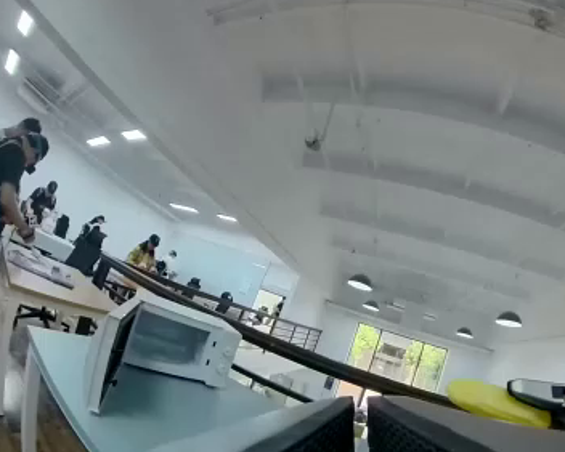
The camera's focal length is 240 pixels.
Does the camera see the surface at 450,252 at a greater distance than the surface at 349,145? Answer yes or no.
yes
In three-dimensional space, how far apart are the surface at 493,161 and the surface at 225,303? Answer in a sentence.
The distance separating the surface at 493,161 and the surface at 225,303 is roughly 15.0 feet.
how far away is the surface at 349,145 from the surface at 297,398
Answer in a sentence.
Measured in 3D, the distance from the surface at 297,398 to the surface at 349,145 is 11.3 feet.
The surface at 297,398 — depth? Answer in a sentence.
The image puts the surface at 297,398 at a depth of 3.2 feet.
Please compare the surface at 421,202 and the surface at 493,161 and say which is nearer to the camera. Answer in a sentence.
Weighing the surface at 421,202 against the surface at 493,161 for camera distance, the nearer is the surface at 493,161.
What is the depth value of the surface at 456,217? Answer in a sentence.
The camera's distance to the surface at 456,217 comes out to 11.5 feet.
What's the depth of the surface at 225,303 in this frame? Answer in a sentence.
The estimated depth of the surface at 225,303 from the camera is 13.3 feet.
